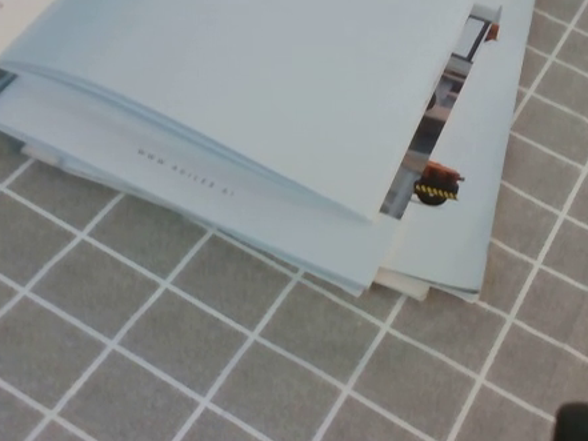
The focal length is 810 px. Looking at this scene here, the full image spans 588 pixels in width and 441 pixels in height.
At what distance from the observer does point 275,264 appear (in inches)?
15.12

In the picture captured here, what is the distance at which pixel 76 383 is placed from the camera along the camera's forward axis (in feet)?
1.100

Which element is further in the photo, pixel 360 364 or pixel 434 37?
pixel 434 37

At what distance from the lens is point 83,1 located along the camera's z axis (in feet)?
1.428

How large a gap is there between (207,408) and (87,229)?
105 mm

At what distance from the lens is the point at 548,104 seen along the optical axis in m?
0.480

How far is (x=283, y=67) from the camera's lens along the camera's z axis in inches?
16.81

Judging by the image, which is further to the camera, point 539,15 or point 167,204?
point 539,15

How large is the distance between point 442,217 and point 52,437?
0.689 ft

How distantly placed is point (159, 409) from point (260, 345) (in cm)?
5.3

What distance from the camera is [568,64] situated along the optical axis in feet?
1.650

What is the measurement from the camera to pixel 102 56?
1.337 ft

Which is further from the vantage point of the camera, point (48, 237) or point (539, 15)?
point (539, 15)

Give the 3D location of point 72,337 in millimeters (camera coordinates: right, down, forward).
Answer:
(-95, 50, 346)

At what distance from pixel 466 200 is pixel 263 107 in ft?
0.375

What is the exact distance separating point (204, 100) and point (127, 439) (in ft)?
0.554

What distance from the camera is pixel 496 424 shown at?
35.4 centimetres

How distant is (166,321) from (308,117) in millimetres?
128

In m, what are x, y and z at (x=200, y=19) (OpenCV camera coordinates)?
(-0.049, -0.106, 0.433)

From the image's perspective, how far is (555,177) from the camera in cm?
44.6

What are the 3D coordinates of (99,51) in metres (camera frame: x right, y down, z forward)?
(-0.098, -0.085, 0.410)
